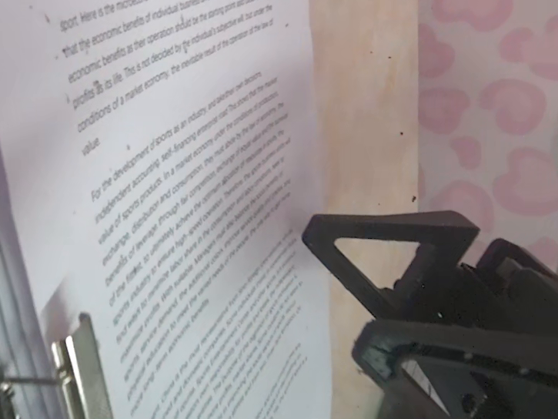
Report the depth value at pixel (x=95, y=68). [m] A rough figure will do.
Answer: Around 0.14 meters.
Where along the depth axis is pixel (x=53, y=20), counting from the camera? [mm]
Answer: About 123 millimeters.
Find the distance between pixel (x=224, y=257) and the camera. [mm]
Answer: Somewhere near 230 millimeters.
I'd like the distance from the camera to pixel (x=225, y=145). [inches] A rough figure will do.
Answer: Close to 9 inches.
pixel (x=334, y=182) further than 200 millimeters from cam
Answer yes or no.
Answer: Yes.
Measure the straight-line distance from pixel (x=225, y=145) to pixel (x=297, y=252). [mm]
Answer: About 105 millimeters.
